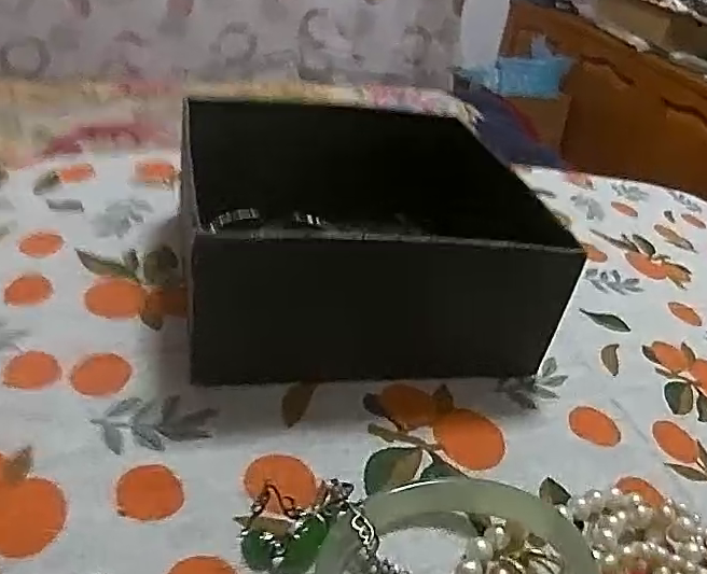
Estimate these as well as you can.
Which of these two is further from the camera: the spot at (389, 119), the spot at (588, 424)? Answer: I'd go with the spot at (389, 119).
What's the spatial distance between the spot at (317, 324) and the spot at (588, 424)? No need to be exact. Answer: That's roughly 0.11 m.
The spot at (218, 474) — depth? No need to be exact. Answer: The depth is 0.18 m.
Please report the distance between the lens and the spot at (500, 289). No need to be exact. Answer: I'd estimate 0.22 m.
